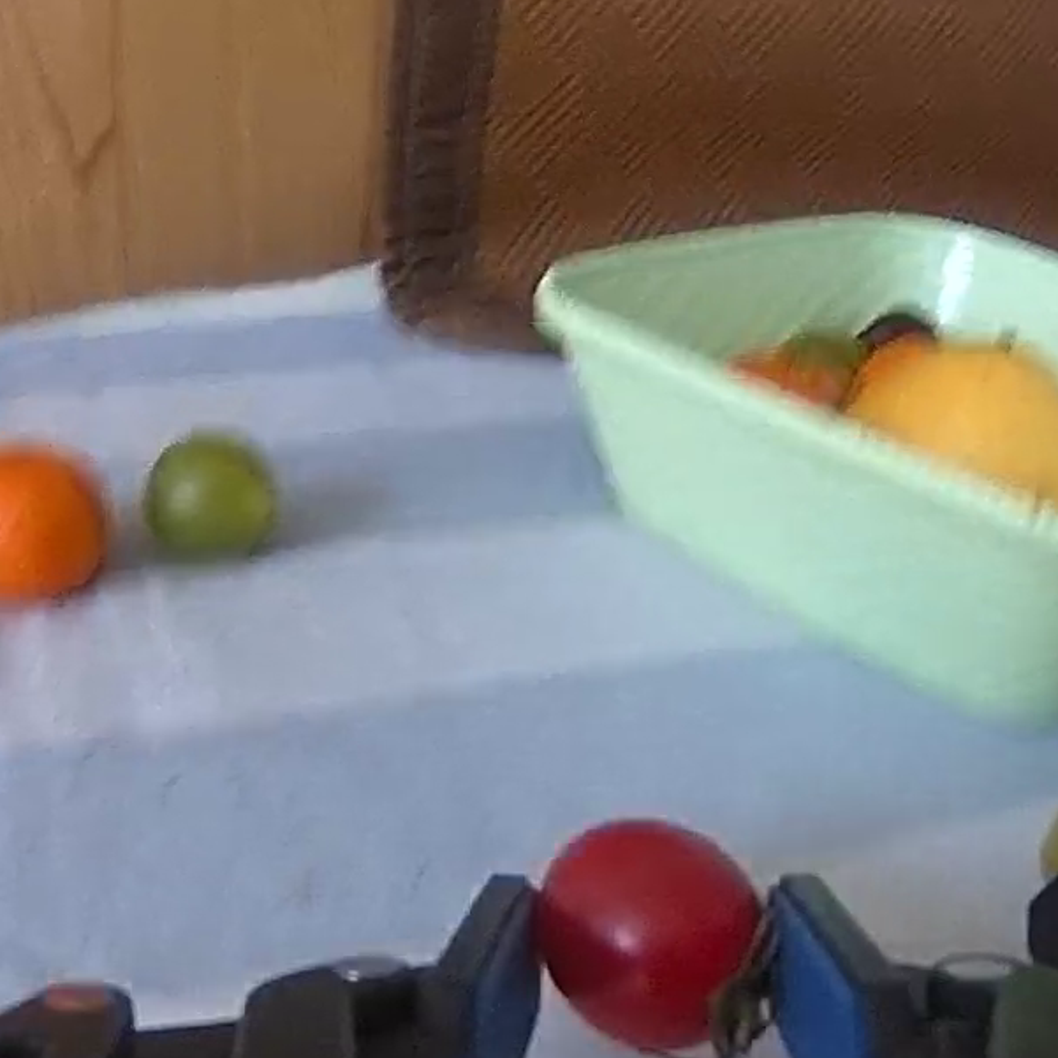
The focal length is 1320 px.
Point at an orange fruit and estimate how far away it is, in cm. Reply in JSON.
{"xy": [22, 521], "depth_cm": 24.3}
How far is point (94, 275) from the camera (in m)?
0.414
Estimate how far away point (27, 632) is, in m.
0.245
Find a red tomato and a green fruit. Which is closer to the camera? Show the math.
Red tomato: at (646, 928), depth ≈ 13.9 cm
Green fruit: at (212, 493), depth ≈ 26.6 cm
Depths: 13.9 < 26.6
Closer to the camera: red tomato
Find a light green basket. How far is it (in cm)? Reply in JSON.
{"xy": [921, 555], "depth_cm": 24.1}
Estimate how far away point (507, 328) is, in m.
0.429
